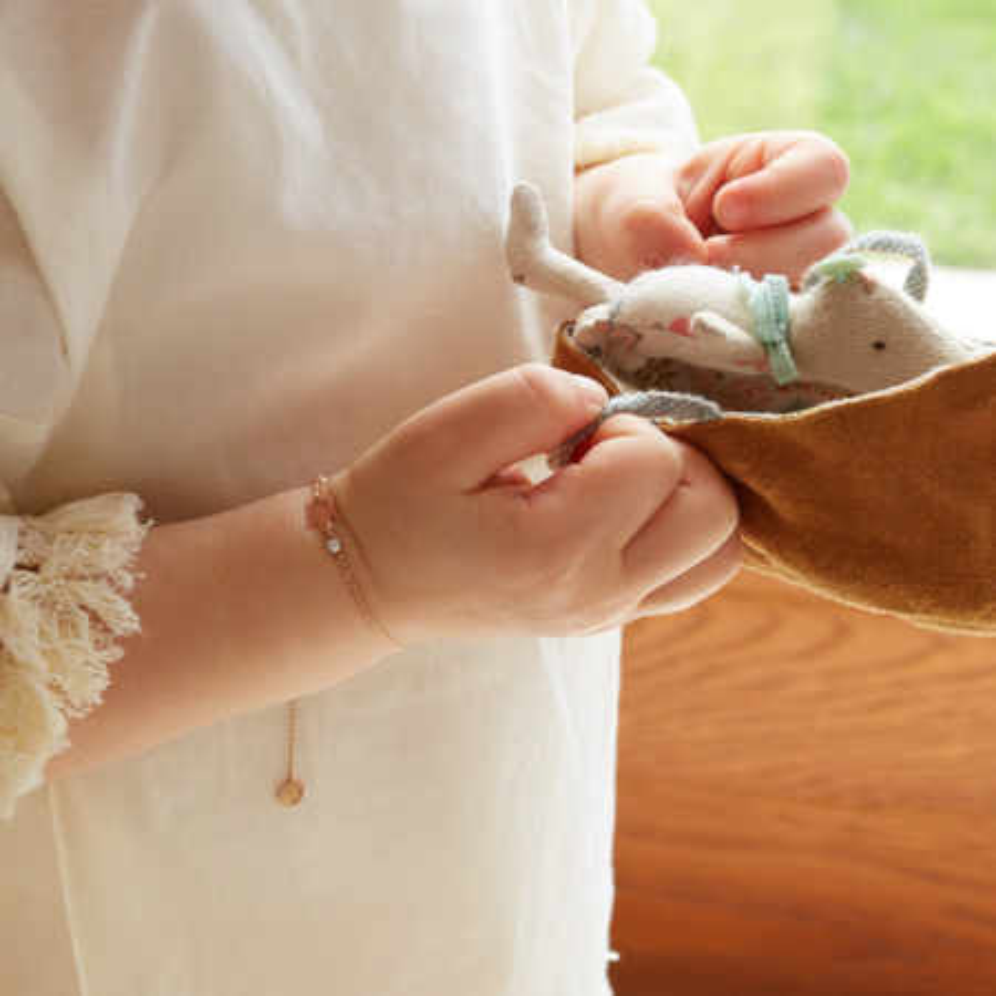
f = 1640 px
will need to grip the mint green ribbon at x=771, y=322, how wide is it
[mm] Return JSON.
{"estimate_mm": 7}

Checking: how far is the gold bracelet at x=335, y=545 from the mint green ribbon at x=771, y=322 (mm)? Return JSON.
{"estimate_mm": 100}

